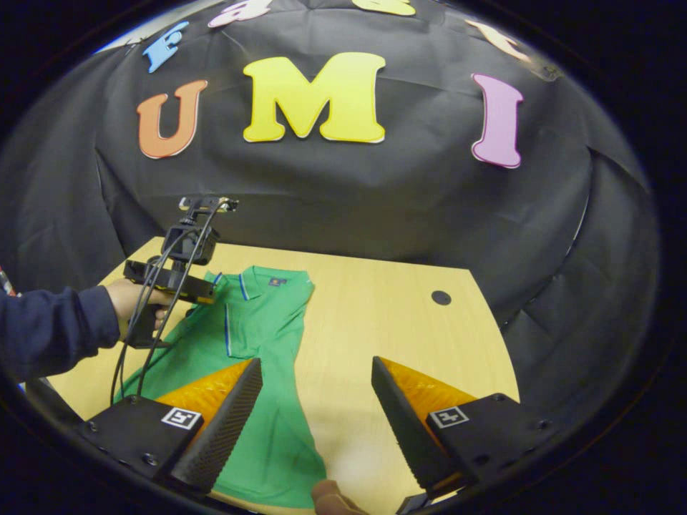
Quick check: how far is point (462, 399) from the shirt @ (262, 402)?
[A] 0.092 m
[B] 0.313 m
[C] 0.138 m
[D] 0.208 m

[B] 0.313 m

Quick check: how far is point (207, 370) from point (271, 212)?
[A] 0.987 m
[B] 0.472 m

[B] 0.472 m

Quick check: how far is point (464, 214) from point (440, 237)?
[A] 0.100 m
[B] 0.167 m

[A] 0.100 m

Quick check: how far is point (250, 124) from point (164, 382)?
[A] 0.668 m
[B] 1.084 m

[A] 0.668 m

